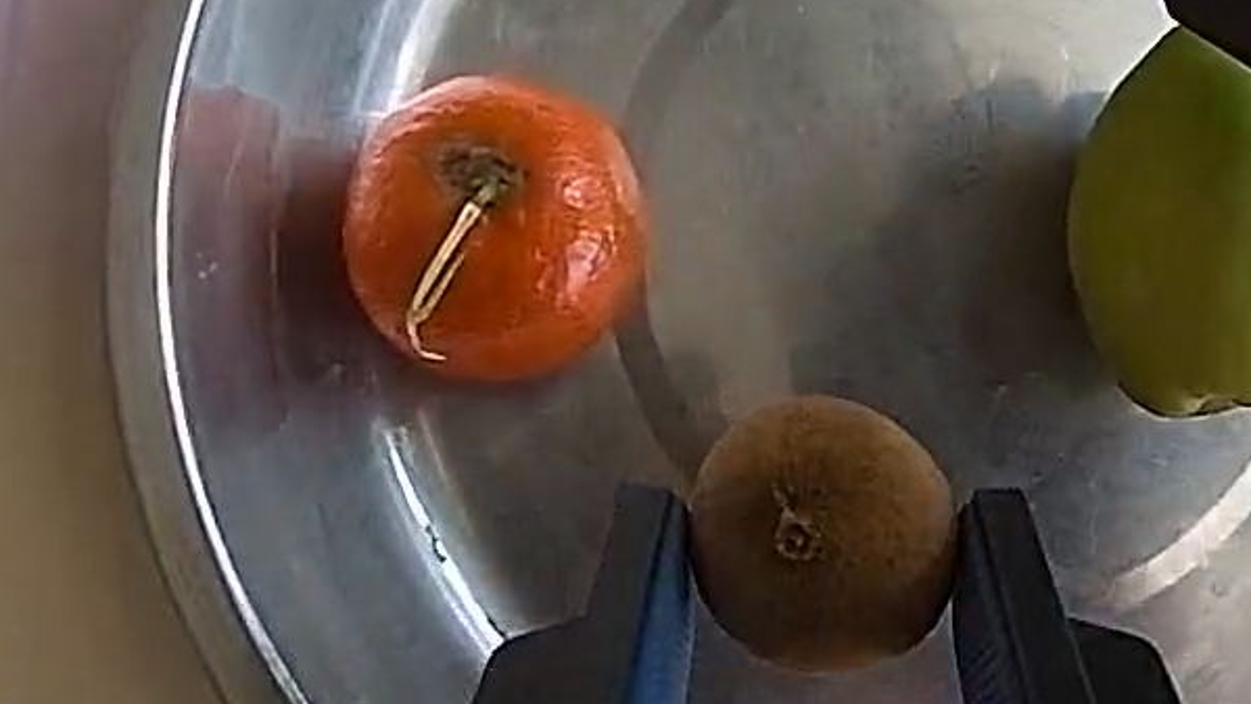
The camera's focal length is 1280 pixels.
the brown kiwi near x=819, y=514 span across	0.024 m
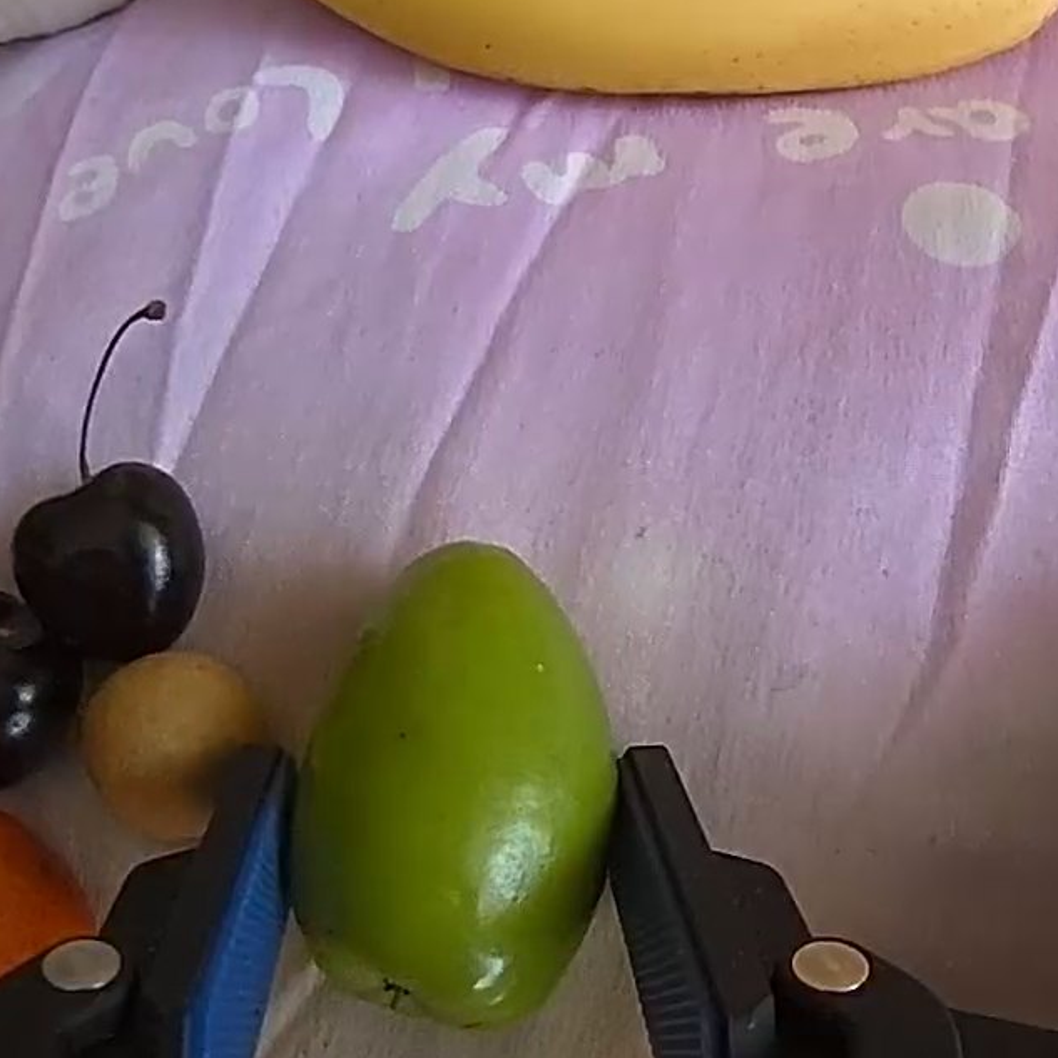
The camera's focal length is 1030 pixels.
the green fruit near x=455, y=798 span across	0.034 m
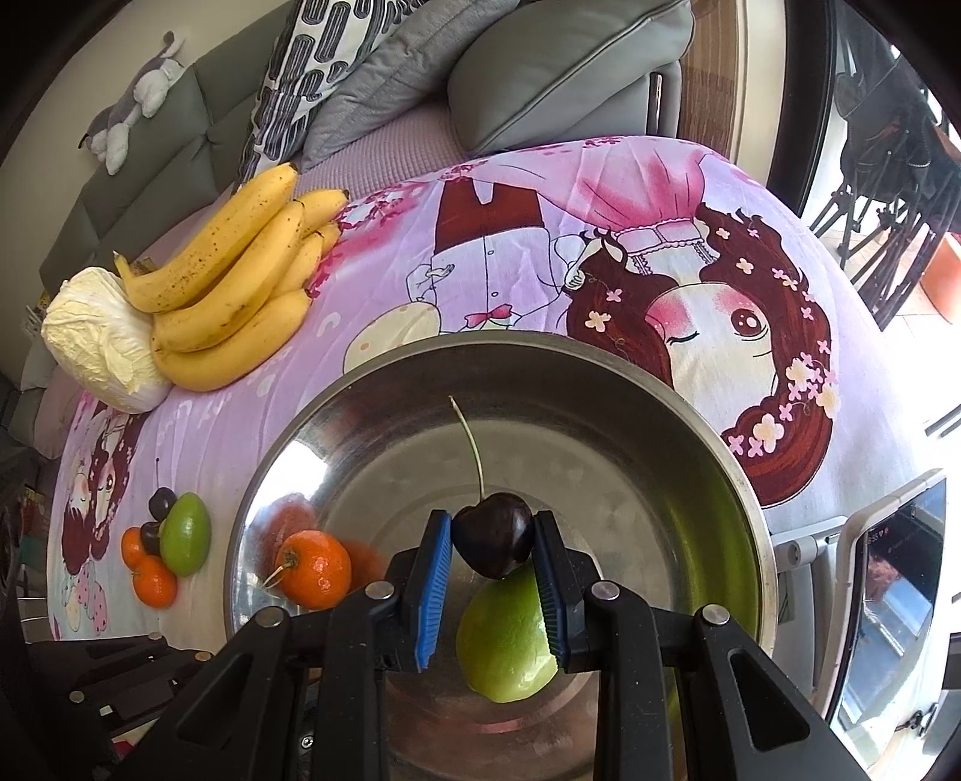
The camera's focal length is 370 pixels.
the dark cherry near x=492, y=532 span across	0.027 m
